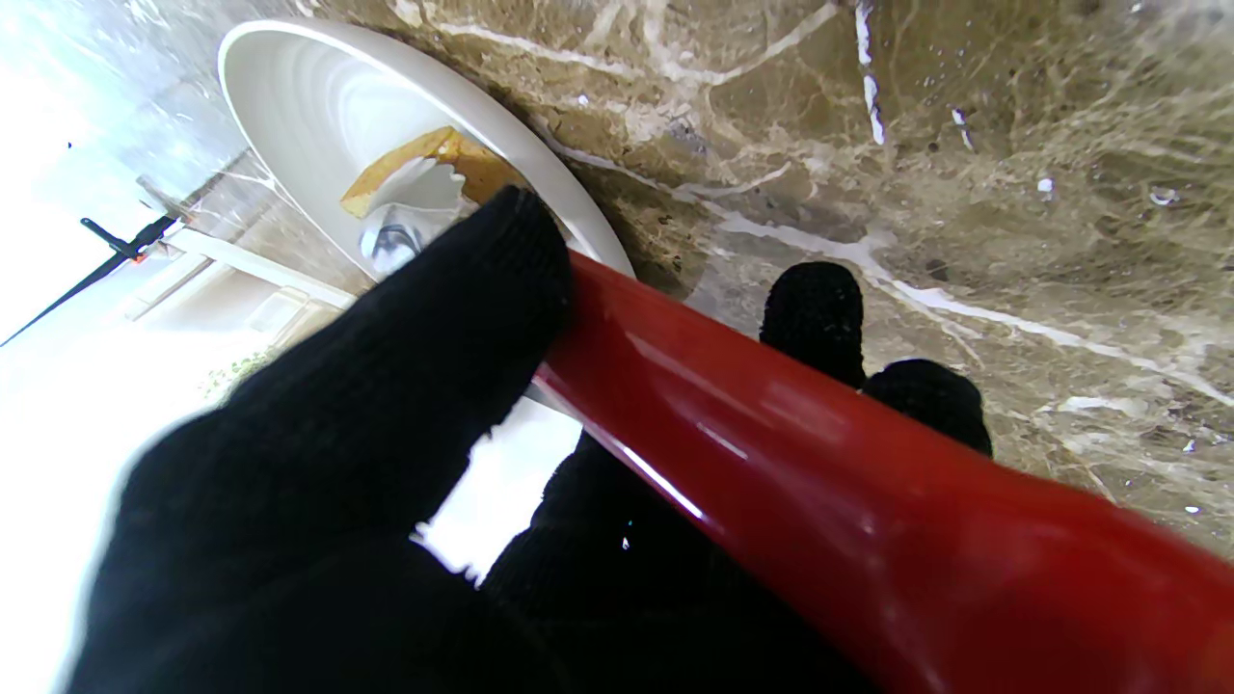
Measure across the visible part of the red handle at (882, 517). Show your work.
Actual span ≈ 3.3 cm
Edge pixels: (827, 635), (925, 427)
Span in the image = sqrt((925 - 827)^2 + (635 - 427)^2) = 230 px
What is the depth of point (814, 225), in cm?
19.1
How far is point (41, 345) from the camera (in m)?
0.81
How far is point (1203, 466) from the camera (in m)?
0.19
